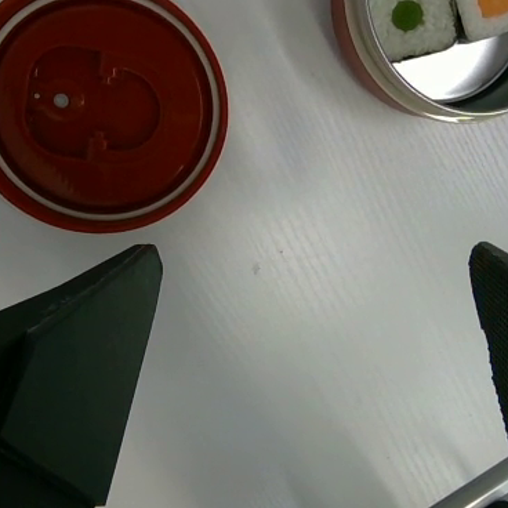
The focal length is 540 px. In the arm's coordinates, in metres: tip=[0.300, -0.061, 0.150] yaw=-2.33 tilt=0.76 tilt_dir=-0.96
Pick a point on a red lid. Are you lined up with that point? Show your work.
Red lid: pixel (93, 87)
Where the gripper would land, going straight down: (265, 194)
Error right in the picture: about -0.081 m
Error up in the picture: about 0.054 m
Picture right, in the arm's axes = (cos(yaw), sin(yaw)) = (cos(-2.33), sin(-2.33)) = (-0.688, -0.725)
Picture up, in the arm's axes = (-sin(yaw), cos(yaw)) = (0.725, -0.688)
Move = error right * picture right + error up * picture up = -0.081 * (-0.688, -0.725) + 0.054 * (0.725, -0.688) = (0.095, 0.022) m
Target = tip + move = (0.300, -0.061) + (0.095, 0.022) = (0.395, -0.039) m
Distance to move = sqrt(0.095^2 + 0.022^2) = 0.098 m
Lined up (within 0.02 m)? 0.098 >= 0.02, so no
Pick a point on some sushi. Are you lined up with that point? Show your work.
Sushi: pixel (412, 2)
Where the gripper would land, going straight down: (265, 194)
Error right in the picture: about 0.065 m
Error up in the picture: about 0.090 m
Picture right, in the arm's axes = (cos(yaw), sin(yaw)) = (cos(-2.33), sin(-2.33)) = (-0.688, -0.725)
Picture up, in the arm's axes = (-sin(yaw), cos(yaw)) = (0.725, -0.688)
Move = error right * picture right + error up * picture up = 0.065 * (-0.688, -0.725) + 0.090 * (0.725, -0.688) = (0.021, -0.109) m
Target = tip + move = (0.300, -0.061) + (0.021, -0.109) = (0.321, -0.170) m
Distance to move = sqrt(0.021^2 + (-0.109)^2) = 0.111 m
Lined up (within 0.02 m)? 0.111 >= 0.02, so no
